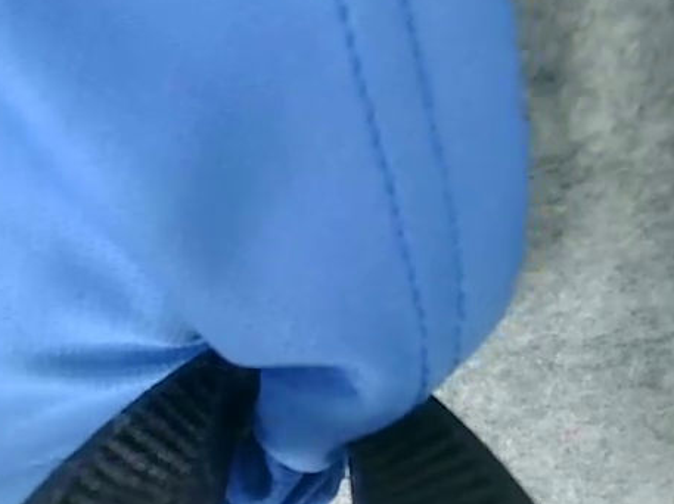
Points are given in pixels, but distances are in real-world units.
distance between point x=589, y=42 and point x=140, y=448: 0.081 metres.
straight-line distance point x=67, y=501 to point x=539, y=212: 0.075 metres.
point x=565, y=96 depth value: 0.088 metres.
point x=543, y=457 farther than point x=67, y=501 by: 0.044 metres.
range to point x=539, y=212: 0.098 metres.
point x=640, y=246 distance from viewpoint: 0.101 metres.
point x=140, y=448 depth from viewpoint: 0.095 metres.
